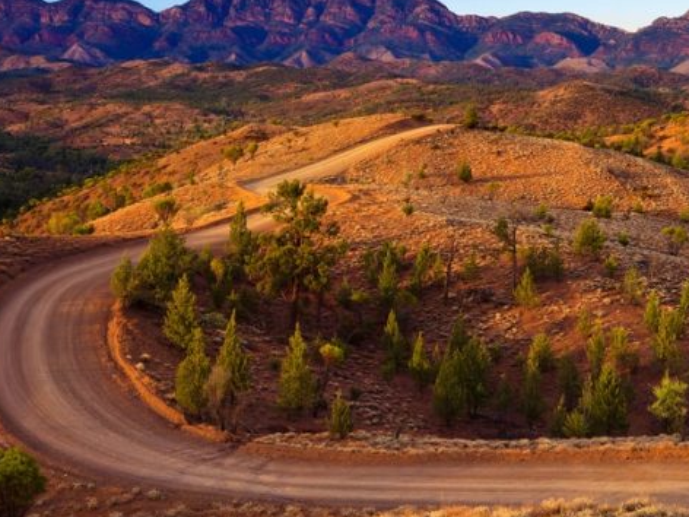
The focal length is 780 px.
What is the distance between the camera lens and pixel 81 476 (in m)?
24.2

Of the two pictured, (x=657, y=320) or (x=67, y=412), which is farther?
(x=657, y=320)

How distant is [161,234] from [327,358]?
40.0 ft

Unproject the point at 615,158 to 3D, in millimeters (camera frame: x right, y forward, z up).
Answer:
(26081, 72661, 9614)

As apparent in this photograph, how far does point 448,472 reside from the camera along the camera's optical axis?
23786mm

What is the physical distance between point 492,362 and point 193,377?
46.9 feet

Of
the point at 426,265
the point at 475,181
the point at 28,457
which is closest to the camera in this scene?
the point at 28,457

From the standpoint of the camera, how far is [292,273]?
39.6m

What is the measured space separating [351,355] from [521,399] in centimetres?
871

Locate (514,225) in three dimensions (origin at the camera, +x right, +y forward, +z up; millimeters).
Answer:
(10302, 46309, 1971)

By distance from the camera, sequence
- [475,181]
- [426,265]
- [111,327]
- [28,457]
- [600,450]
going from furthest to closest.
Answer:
[475,181]
[426,265]
[111,327]
[600,450]
[28,457]

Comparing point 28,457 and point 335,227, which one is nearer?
point 28,457

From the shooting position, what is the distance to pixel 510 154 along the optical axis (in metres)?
71.1

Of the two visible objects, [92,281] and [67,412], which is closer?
[67,412]

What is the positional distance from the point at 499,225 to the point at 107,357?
77.7 ft

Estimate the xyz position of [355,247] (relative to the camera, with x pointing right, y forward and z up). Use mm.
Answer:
(800, 48030, 663)

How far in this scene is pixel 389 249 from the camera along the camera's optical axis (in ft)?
148

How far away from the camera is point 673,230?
5377cm

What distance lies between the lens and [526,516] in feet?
59.2

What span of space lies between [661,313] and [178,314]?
22.7 m

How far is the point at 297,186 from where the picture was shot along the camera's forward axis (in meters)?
40.1

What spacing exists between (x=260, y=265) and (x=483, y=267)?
12953mm

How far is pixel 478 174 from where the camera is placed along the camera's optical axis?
224 feet
